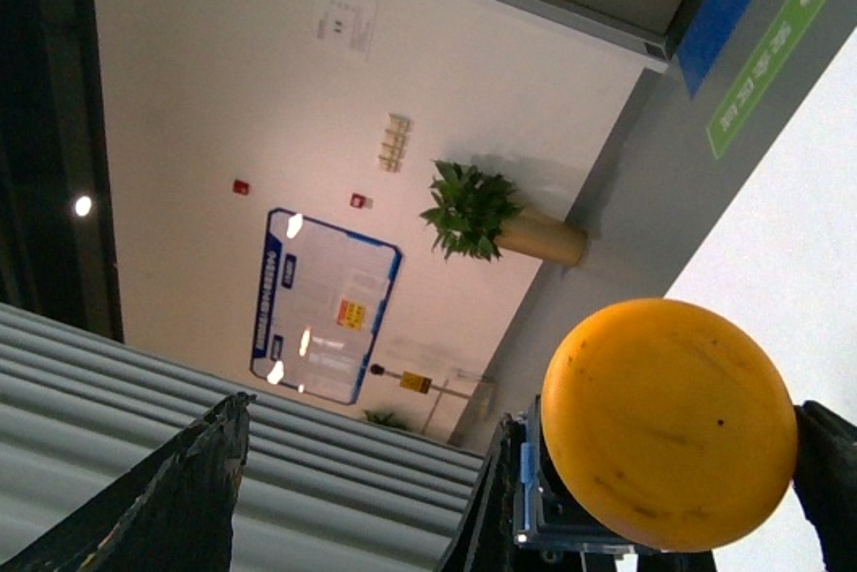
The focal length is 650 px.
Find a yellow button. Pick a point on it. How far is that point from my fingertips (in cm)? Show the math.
Where the fingertips would meet: at (504, 417), depth ≈ 10.0 cm
Yellow button: at (673, 425), depth ≈ 8.9 cm
Ahead = object depth - fingertip depth = 8.9 - 10.0 = -1.1 cm
Right of the fingertips ≈ 2.3 cm
Down from the fingertips ≈ -0.1 cm
Straight-line distance = sqrt(ahead^2 + right^2 + down^2) = sqrt((-1.1)^2 + 2.3^2 + (-0.1)^2) = 2.6 cm
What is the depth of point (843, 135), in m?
0.457
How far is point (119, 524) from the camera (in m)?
0.069
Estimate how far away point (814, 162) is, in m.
0.482
